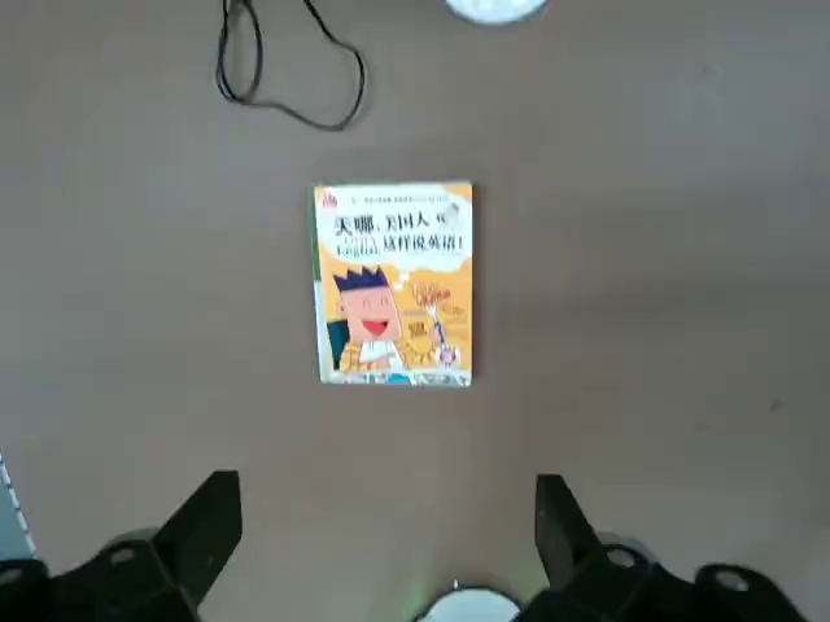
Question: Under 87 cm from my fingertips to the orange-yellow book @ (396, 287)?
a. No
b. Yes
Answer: b

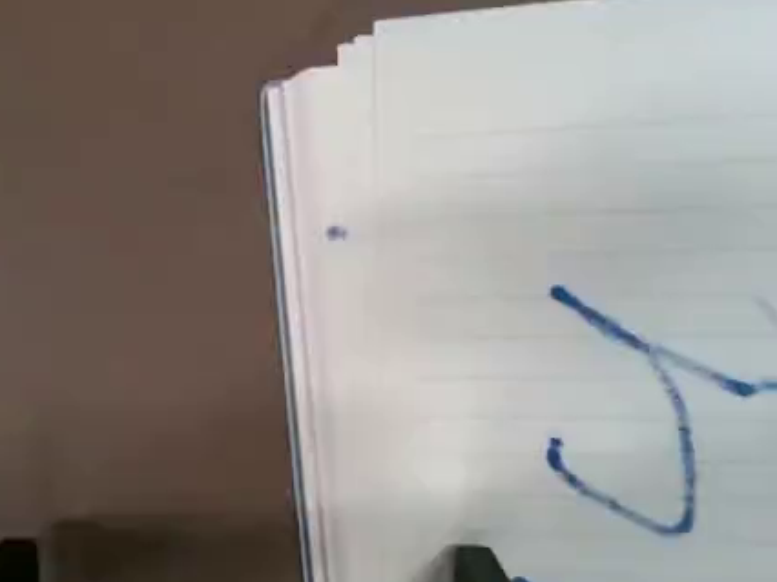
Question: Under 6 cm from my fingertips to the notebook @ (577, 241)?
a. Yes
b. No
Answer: b

